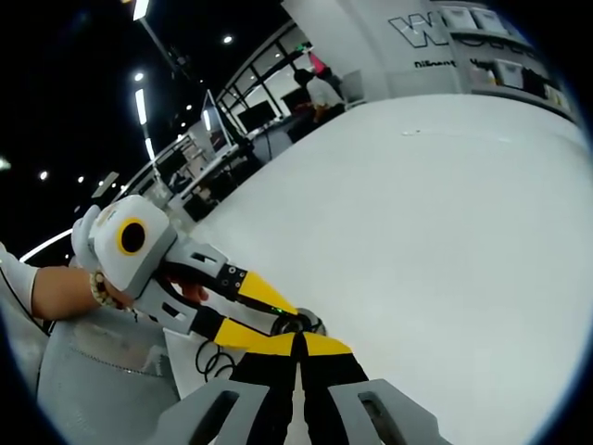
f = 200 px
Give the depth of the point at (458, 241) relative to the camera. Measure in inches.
Maybe 5.1 in.
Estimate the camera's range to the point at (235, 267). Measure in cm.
14.6 cm from the camera.
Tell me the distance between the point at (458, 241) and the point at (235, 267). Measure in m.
~0.189 m
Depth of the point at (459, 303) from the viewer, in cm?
Looks like 9.8 cm.
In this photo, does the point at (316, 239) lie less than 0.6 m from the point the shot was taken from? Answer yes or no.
Yes
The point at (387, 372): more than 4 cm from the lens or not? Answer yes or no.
Yes
